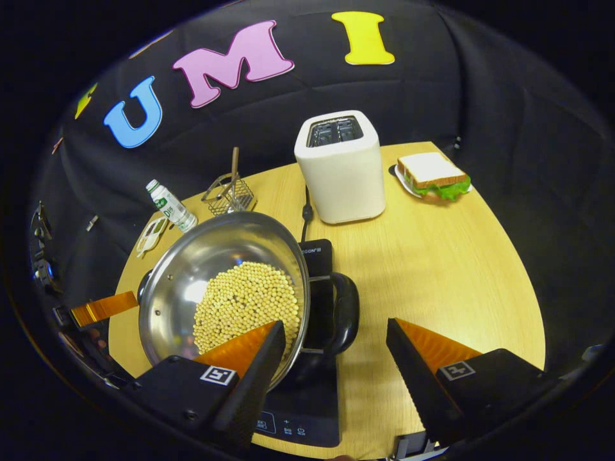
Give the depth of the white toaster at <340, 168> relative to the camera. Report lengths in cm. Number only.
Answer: 28.3
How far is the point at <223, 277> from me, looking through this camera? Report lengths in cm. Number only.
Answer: 30.2
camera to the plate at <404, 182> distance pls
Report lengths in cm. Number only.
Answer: 38.4
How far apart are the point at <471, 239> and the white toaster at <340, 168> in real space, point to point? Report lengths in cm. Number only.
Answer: 25.2
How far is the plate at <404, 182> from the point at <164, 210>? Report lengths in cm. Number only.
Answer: 62.0
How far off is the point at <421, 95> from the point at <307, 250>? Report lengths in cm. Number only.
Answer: 76.7
